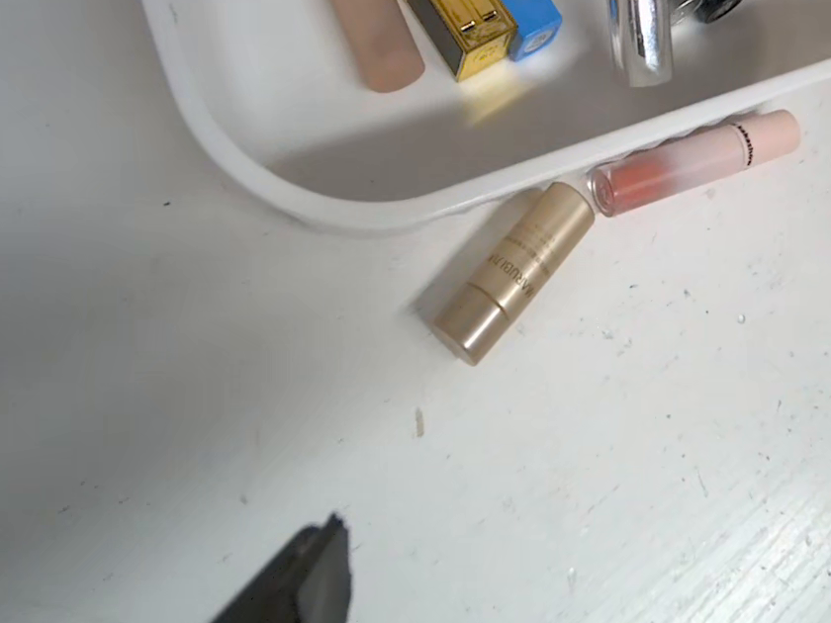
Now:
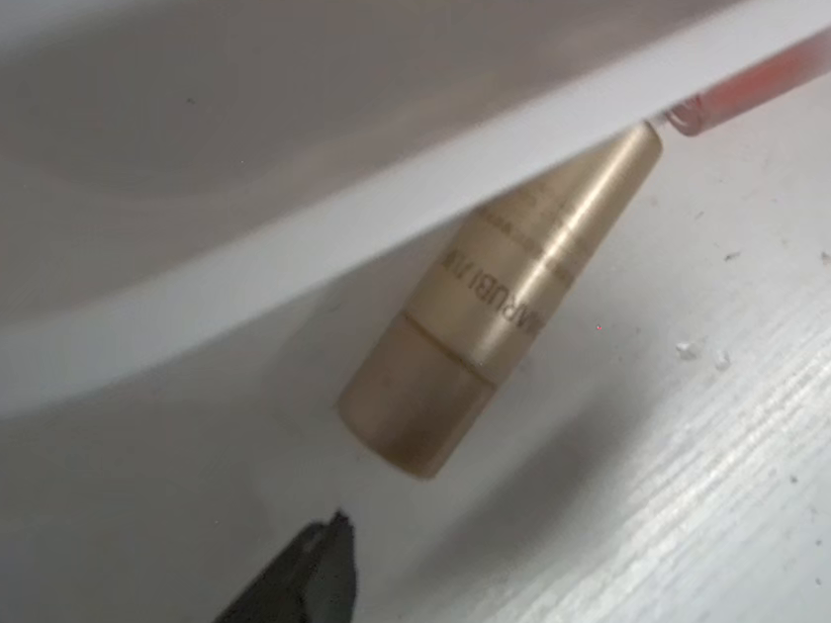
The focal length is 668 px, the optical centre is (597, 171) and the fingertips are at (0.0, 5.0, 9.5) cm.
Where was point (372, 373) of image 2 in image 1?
[452, 307]
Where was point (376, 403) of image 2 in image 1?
[455, 318]
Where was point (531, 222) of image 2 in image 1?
[532, 242]
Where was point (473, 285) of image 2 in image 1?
[503, 267]
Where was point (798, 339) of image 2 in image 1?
[670, 336]
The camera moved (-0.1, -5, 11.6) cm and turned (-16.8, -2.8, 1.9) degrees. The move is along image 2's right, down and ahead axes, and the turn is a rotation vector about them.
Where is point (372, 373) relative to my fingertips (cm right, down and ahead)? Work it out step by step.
Same point in image 1: (452, 307)
Lens distortion: small
Corrected for the turn = (452, 307) rotated by (16.8, 2.8, -1.9) degrees = (489, 113)
Disparity in y = 113 - 373 = -260 px
Pixels from centre = 113 - 171 = -58 px
Depth = (focal length × move down - pixels from centre × move ahead) / disparity = (668 × (-5) - (-58) × 11.6) / (-260) = (-3340 - (-672.8)) / (-260) = -2667.2 / (-260) = 10.3 cm
Right of the camera ≈ -3.5 cm
Down from the camera ≈ 2.9 cm
From the fingertips = (right, down, depth) - fingertips = (-3.5, 2.9, 10.3) - (0.0, 5.0, 9.5) = (-3.5, -2.1, 0.8) cm
Between the fingers? no
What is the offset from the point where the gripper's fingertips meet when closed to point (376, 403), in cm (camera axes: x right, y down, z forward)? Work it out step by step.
Same point in image 1: (455, 318)
Lens distortion: small
Corrected for the turn = (455, 318) rotated by (16.8, 2.8, -1.9) degrees = (493, 123)
Disparity in y = 123 - 403 = -280 px
Pixels from centre = 123 - 171 = -48 px
Depth = (focal length × move down - pixels from centre × move ahead) / disparity = (668 × (-5) - (-48) × 11.6) / (-280) = (-3340 - (-556.8)) / (-280) = -2783.2 / (-280) = 9.9 cm
Right of the camera ≈ -3.3 cm
Down from the camera ≈ 3.2 cm
From the fingertips = (right, down, depth) - fingertips = (-3.3, 3.2, 9.9) - (0.0, 5.0, 9.5) = (-3.3, -1.8, 0.4) cm
Between the fingers? maybe
